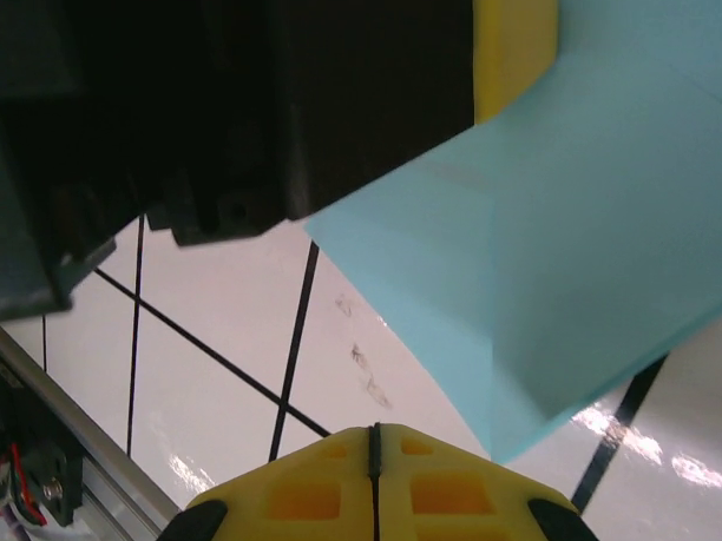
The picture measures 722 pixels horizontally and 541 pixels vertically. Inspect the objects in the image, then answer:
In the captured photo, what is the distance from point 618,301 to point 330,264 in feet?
0.28

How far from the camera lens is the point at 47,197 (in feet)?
0.16

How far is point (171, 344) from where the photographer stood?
0.21m

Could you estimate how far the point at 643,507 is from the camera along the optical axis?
0.357ft

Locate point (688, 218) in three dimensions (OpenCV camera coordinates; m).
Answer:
(0.068, -0.011, 0.095)

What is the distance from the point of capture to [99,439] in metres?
0.28

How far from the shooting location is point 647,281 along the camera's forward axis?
0.10 meters

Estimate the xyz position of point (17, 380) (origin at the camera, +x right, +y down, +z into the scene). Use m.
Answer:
(-0.248, 0.079, 0.334)

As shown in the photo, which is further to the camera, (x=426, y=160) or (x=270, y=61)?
(x=426, y=160)

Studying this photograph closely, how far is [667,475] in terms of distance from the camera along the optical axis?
10.5 centimetres

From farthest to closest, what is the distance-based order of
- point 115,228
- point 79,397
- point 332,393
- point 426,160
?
point 79,397, point 332,393, point 426,160, point 115,228

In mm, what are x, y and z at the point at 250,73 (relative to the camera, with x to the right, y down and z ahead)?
(-18, -31, 75)

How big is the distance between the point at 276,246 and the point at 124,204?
9.8 cm

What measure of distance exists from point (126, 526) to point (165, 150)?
287 millimetres

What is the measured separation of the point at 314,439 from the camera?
0.557 feet

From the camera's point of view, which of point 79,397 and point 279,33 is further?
point 79,397

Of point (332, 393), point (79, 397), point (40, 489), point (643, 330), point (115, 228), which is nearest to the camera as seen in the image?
point (115, 228)

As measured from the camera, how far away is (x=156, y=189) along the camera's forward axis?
0.08m

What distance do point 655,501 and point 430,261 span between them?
0.08 meters

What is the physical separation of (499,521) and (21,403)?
1.212 ft

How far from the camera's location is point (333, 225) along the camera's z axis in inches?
5.86

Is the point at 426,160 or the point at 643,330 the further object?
the point at 426,160

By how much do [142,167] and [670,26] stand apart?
10.3cm
